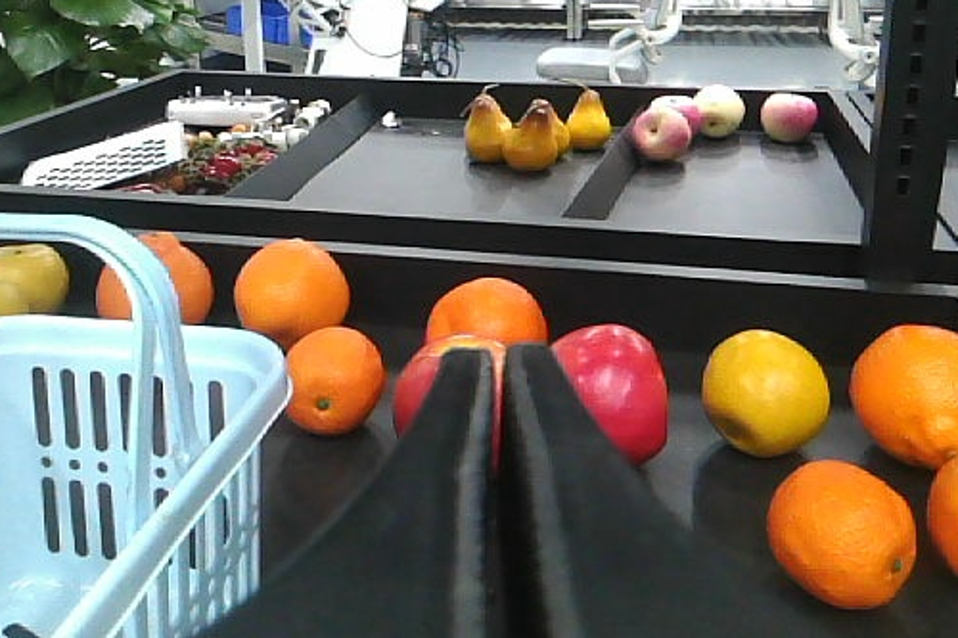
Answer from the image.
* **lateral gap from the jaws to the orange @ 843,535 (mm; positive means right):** +177
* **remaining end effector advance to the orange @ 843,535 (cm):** 28.3
